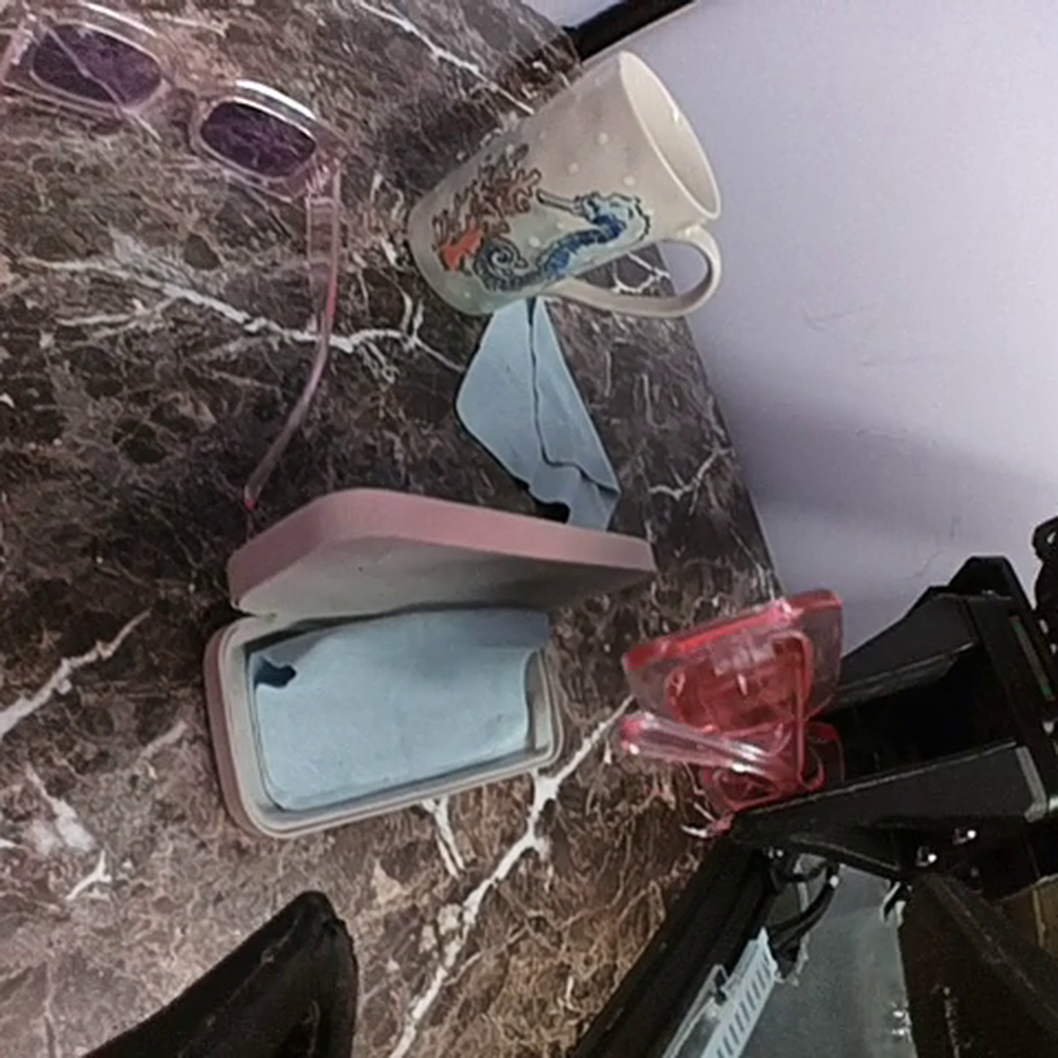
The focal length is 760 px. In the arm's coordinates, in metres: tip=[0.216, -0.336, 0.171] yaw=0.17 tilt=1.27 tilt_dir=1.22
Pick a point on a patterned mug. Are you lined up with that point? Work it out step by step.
Patterned mug: pixel (600, 177)
Going straight down, the gripper lands at: (140, 895)
Error right in the image ≈ 0.055 m
Error up in the image ≈ 0.288 m
Image right, in the arm's axes = (cos(yaw), sin(yaw)) = (cos(0.17), sin(0.17)) = (0.986, 0.169)
Image up, in the arm's axes = (-sin(yaw), cos(yaw)) = (-0.169, 0.986)
Move = error right × image right + error up × image up = 0.055 × (0.986, 0.169) + 0.288 × (-0.169, 0.986) = (0.006, 0.293) m
New position = tip + move = (0.216, -0.336) + (0.006, 0.293) = (0.222, -0.043) m
Length of the move = √(0.006² + 0.293²) = 0.293 m
Lined up (within 0.02 m)? 0.293 ≥ 0.02, so no
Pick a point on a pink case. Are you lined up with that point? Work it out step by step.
Pink case: pixel (364, 552)
Going straight down, the gripper lands at: (140, 895)
Error right in the image ≈ 0.011 m
Error up in the image ≈ 0.093 m
Image right, in the arm's axes = (cos(yaw), sin(yaw)) = (cos(0.17), sin(0.17)) = (0.986, 0.169)
Image up, in the arm's axes = (-sin(yaw), cos(yaw)) = (-0.169, 0.986)
Move = error right × image right + error up × image up = 0.011 × (0.986, 0.169) + 0.093 × (-0.169, 0.986) = (-0.005, 0.094) m
New position = tip + move = (0.216, -0.336) + (-0.005, 0.094) = (0.211, -0.242) m
Length of the move = √((-0.005)² + 0.094²) = 0.094 m
Lined up (within 0.02 m)? 0.094 ≥ 0.02, so no
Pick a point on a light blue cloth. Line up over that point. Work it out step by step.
Light blue cloth: pixel (380, 704)
Going straight down, the gripper lands at: (140, 895)
Error right in the image ≈ 0.076 m
Error up in the image ≈ 0.083 m
Image right, in the arm's axes = (cos(yaw), sin(yaw)) = (cos(0.17), sin(0.17)) = (0.986, 0.169)
Image up, in the arm's axes = (-sin(yaw), cos(yaw)) = (-0.169, 0.986)
Move = error right × image right + error up × image up = 0.076 × (0.986, 0.169) + 0.083 × (-0.169, 0.986) = (0.061, 0.095) m
New position = tip + move = (0.216, -0.336) + (0.061, 0.095) = (0.277, -0.241) m
Length of the move = √(0.061² + 0.095²) = 0.113 m
Lined up to begin with (within 0.02 m)? 0.113 ≥ 0.02, so no
